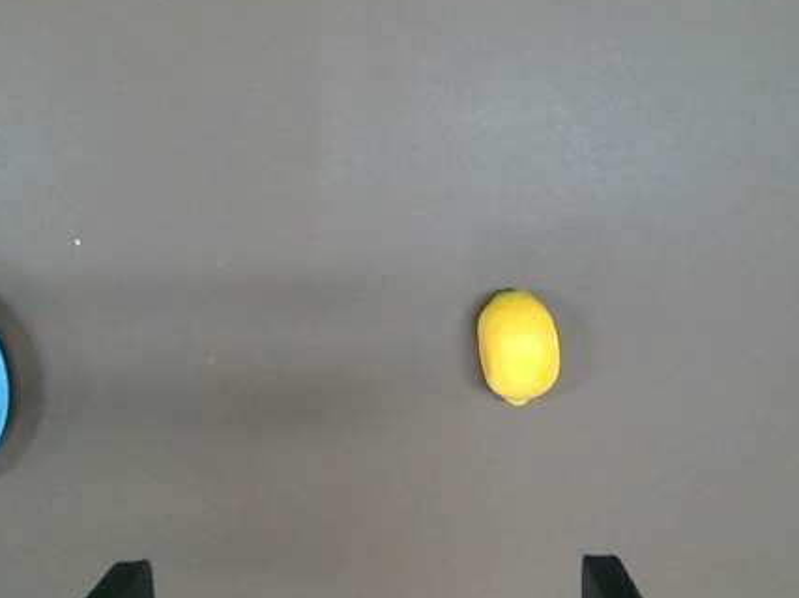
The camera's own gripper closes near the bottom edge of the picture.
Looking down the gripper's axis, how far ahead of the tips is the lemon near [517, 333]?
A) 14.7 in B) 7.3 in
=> A
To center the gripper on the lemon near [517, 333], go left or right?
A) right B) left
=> A
